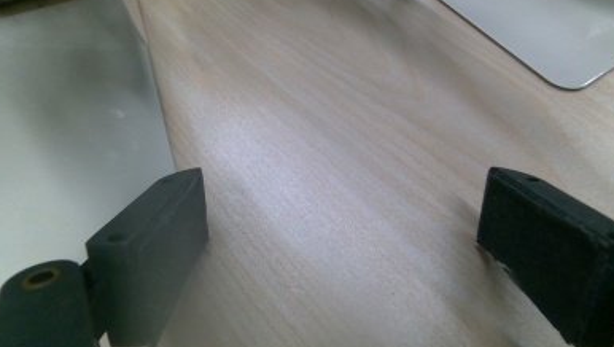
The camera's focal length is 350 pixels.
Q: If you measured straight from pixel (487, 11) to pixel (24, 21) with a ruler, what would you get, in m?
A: 0.201
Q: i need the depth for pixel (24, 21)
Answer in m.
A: 0.151
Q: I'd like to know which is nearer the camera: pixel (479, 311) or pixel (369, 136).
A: pixel (479, 311)
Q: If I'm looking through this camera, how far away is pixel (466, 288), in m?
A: 0.095
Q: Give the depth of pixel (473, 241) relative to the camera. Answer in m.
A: 0.101
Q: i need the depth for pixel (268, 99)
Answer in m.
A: 0.128
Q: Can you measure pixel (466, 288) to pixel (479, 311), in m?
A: 0.006
